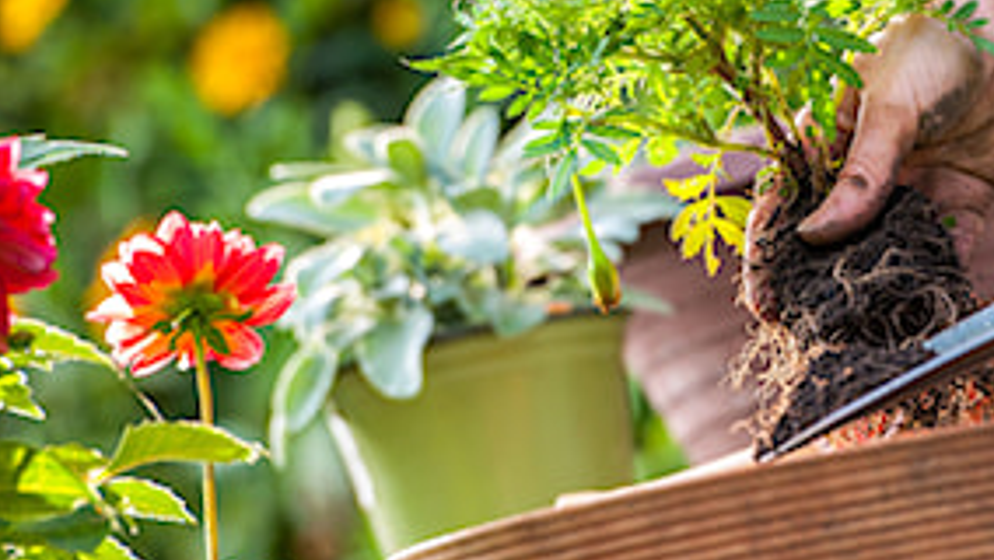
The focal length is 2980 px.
The distance from the camera to the silver-green leafy plant at (432, 243) is 161.8 centimetres.
The camera is separated from the green plastic pot at (488, 428) by 157.2 centimetres.
Point (691, 71) appears at a camera distance of 108.7 centimetres.
Straight-line distance, the green plastic pot at (488, 428) to the silver-green leafy plant at (432, 243): 11.2 centimetres.
Between point (796, 162) and point (880, 533), the one lying at greater depth is point (796, 162).
